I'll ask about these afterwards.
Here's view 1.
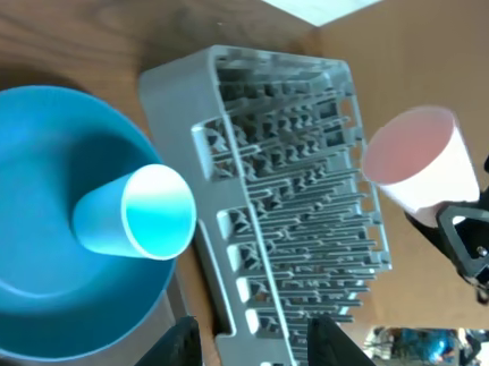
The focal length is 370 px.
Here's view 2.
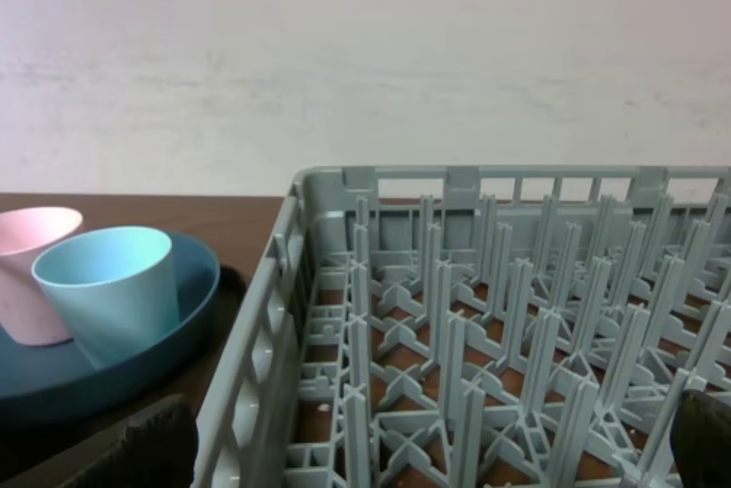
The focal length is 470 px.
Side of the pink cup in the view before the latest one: right.
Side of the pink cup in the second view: left.
